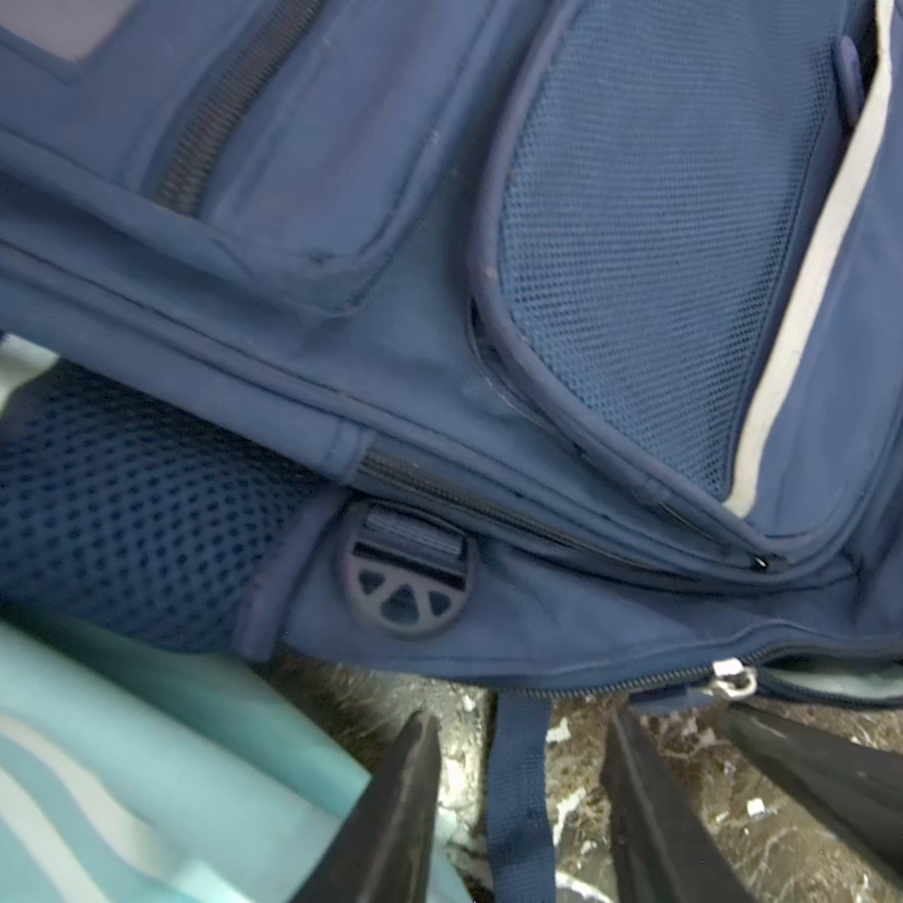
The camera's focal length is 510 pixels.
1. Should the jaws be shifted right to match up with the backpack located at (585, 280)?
Yes.
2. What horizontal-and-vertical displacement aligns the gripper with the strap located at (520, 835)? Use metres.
0.000 m left and 0.102 m down.
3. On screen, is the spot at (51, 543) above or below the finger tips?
Above.
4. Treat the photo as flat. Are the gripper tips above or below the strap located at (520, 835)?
Above.
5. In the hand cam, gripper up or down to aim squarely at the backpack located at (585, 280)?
Up.
